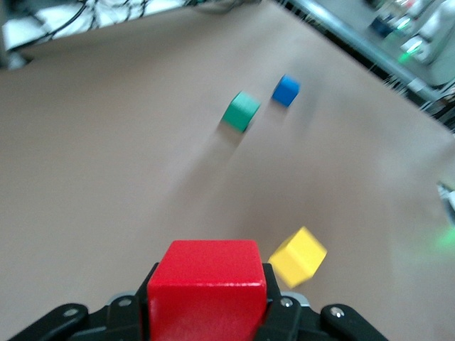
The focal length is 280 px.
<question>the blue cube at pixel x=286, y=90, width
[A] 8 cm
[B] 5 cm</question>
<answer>B</answer>
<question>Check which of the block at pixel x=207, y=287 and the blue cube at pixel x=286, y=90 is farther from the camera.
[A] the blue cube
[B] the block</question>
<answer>A</answer>
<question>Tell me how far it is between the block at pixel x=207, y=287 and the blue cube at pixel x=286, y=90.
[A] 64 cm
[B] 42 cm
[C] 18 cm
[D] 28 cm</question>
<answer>A</answer>
